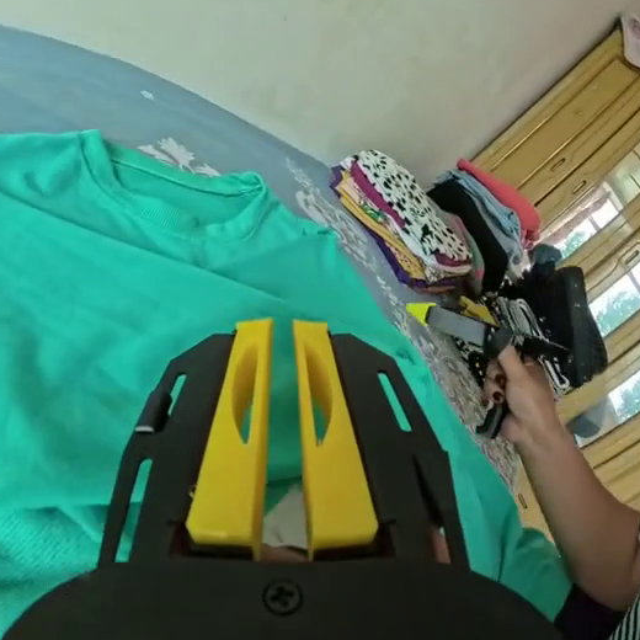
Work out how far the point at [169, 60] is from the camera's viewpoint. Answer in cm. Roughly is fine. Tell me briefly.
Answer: The point at [169, 60] has a depth from the camera of 79cm.
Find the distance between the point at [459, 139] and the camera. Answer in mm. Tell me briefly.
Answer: The camera sees the point at [459, 139] at a depth of 1960mm.
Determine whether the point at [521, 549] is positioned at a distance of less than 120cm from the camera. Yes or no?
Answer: yes
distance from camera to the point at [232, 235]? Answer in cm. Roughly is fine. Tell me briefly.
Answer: In camera coordinates, the point at [232, 235] has a depth of 55cm.
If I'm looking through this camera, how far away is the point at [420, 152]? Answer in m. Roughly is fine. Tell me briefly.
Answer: Measured from the camera, the point at [420, 152] is 1.88m away.
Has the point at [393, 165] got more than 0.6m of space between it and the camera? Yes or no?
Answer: yes
